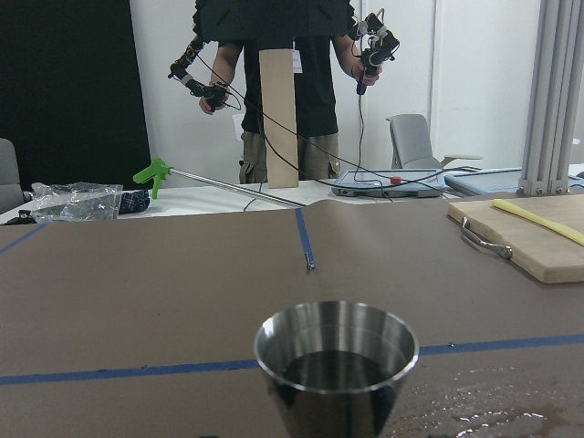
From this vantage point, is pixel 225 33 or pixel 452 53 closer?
pixel 225 33

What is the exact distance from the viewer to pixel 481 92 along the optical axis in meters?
2.532

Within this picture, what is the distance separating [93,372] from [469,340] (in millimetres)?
278

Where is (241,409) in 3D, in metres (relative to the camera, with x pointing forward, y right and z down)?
(0.264, -0.032, 0.117)

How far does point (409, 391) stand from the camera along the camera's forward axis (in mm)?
270

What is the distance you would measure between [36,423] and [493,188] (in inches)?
40.71

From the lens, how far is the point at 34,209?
925mm

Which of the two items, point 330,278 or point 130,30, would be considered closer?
point 330,278

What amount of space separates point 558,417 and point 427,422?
76 mm

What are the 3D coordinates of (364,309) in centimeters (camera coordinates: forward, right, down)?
(14.3, 2.4, 3.0)

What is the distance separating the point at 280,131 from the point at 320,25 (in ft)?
1.009

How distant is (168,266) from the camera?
0.486 m

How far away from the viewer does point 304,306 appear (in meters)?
0.146

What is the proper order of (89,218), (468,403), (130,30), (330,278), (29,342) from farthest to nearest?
1. (130,30)
2. (89,218)
3. (330,278)
4. (29,342)
5. (468,403)

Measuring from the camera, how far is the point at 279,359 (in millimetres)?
140

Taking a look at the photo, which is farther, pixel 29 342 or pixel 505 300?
pixel 505 300

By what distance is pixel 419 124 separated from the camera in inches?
88.72

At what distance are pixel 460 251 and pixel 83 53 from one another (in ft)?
7.685

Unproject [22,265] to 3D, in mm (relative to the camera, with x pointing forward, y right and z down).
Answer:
(513, -327, 54)

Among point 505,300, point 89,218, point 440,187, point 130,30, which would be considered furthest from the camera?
point 130,30

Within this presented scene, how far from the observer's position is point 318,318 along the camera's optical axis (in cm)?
14.6

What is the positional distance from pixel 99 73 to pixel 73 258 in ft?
6.744

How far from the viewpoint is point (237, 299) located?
1.320 feet
